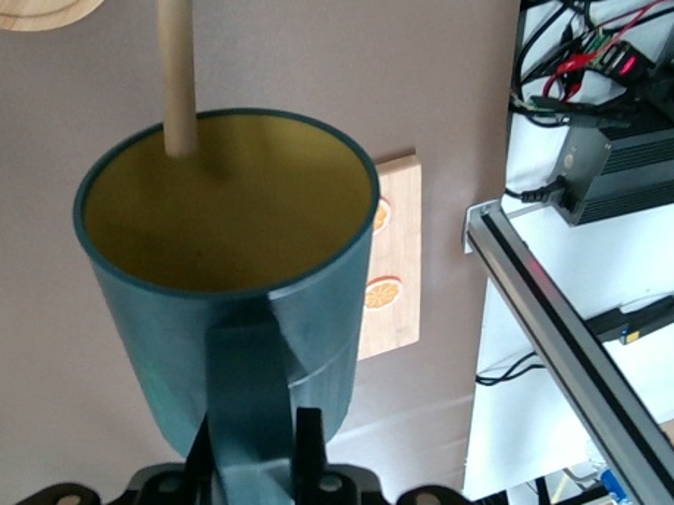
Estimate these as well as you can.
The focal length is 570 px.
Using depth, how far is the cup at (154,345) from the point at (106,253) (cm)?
Best guess: 3.4 cm.
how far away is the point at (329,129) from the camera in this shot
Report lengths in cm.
Close to 16.9 cm.
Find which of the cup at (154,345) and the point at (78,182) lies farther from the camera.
My answer is the point at (78,182).
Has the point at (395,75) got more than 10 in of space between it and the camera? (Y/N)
Y
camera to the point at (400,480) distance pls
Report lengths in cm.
The depth is 127.0 cm.
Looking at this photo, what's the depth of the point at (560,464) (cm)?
Looks like 158.6 cm.
